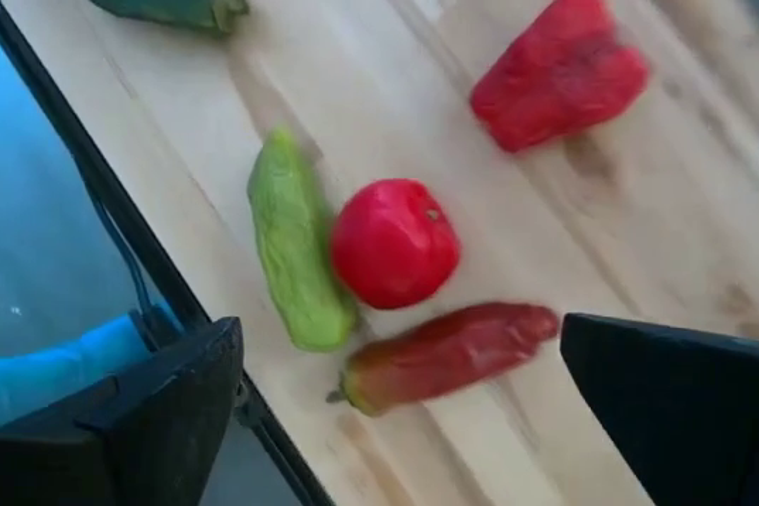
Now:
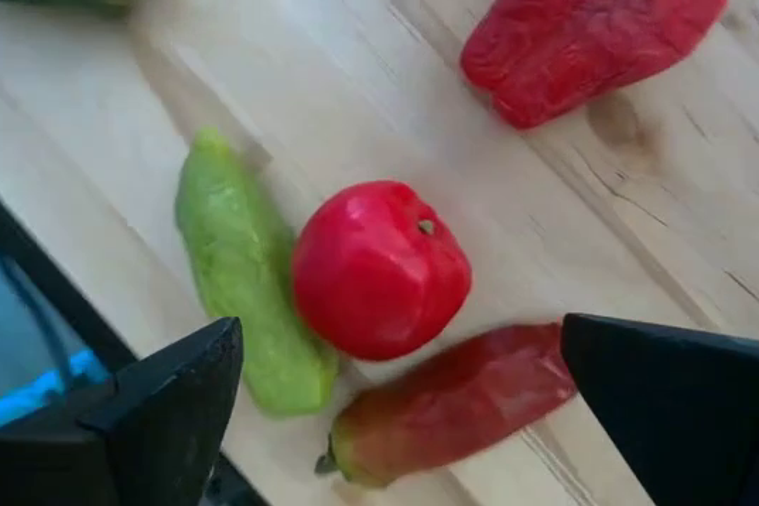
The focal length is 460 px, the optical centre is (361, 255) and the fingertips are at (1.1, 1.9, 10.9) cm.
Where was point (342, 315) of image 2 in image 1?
[364, 269]
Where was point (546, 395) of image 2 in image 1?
[509, 354]
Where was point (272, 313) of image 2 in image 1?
[311, 267]
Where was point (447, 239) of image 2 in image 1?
[446, 226]
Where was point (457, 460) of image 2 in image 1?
[436, 396]
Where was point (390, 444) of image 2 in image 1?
[388, 380]
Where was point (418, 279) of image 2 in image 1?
[421, 247]
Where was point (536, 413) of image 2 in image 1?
[500, 368]
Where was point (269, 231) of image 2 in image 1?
[316, 207]
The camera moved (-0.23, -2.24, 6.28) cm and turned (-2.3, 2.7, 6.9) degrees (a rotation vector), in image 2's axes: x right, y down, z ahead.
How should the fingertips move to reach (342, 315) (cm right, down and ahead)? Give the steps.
Same point in image 1: (364, 269)
Lens distortion: small
Without the rotation = (364, 269) rotated by (2.3, -2.7, -6.9) degrees = (343, 251)
Disparity in y = 251 - 315 = -64 px
Pixels from centre = 251 - 255 = -4 px
Depth = (focal length * move down - pixels from centre * move ahead) / disparity = (460 * (-2.24) - (-4) * 6.28) / (-64) = (-1030.4 - (-25.12)) / (-64) = -1005.28 / (-64) = 15.7 cm
Right of the camera = (x - centre x) * depth / focal length = (342 - 361) * 15.7 / 460 = -0.6 cm
Down from the camera = (y - centre y) * depth / focal length = (315 - 255) * 15.7 / 460 = 2.0 cm
From the fingertips = (right, down, depth) - fingertips = (-0.6, 2.0, 15.7) - (1.1, 1.9, 10.9) = (-1.7, 0.1, 4.8) cm
Is that point where the fingertips would close? no
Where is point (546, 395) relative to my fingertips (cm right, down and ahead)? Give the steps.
Same point in image 1: (509, 354)
Lens distortion: small
Without the rotation = (509, 354) rotated by (2.3, -2.7, -6.9) degrees = (494, 317)
Disparity in y = 317 - 395 = -78 px
Pixels from centre = 317 - 255 = 62 px
Depth = (focal length * move down - pixels from centre * move ahead) / disparity = (460 * (-2.24) - 62 * 6.28) / (-78) = (-1030.4 - 389.36) / (-78) = -1419.76 / (-78) = 18.2 cm
Right of the camera = (x - centre x) * depth / focal length = (546 - 361) * 18.2 / 460 = 7.3 cm
Down from the camera = (y - centre y) * depth / focal length = (395 - 255) * 18.2 / 460 = 5.5 cm
From the fingertips = (right, down, depth) - fingertips = (7.3, 5.5, 18.2) - (1.1, 1.9, 10.9) = (6.2, 3.6, 7.3) cm
Is that point where the fingertips would close? no
